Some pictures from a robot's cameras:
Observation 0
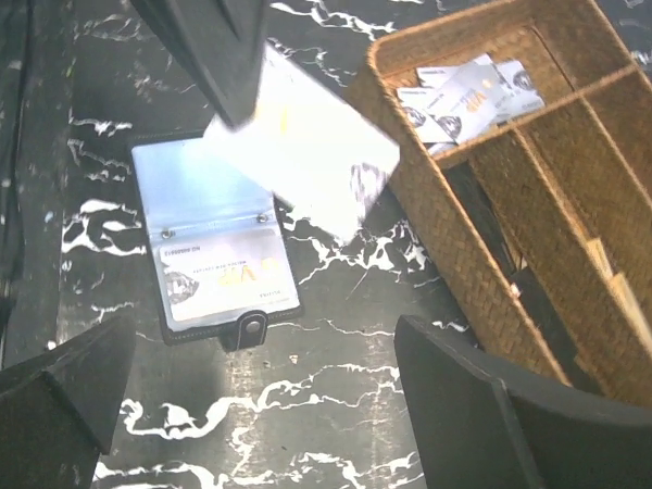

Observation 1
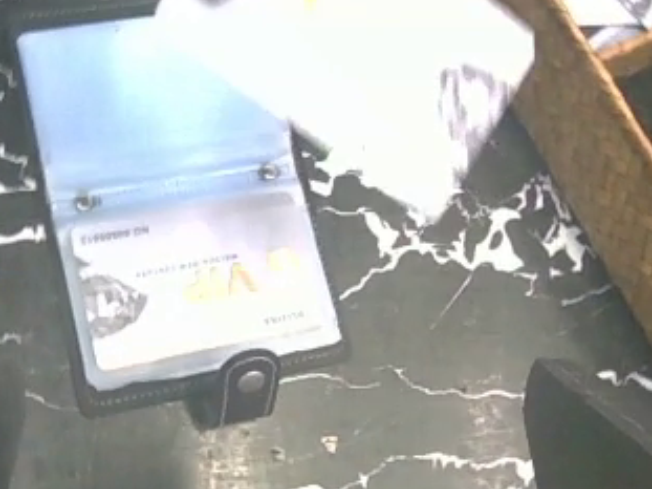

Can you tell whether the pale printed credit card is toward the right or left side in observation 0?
Left.
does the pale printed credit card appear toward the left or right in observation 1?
Left.
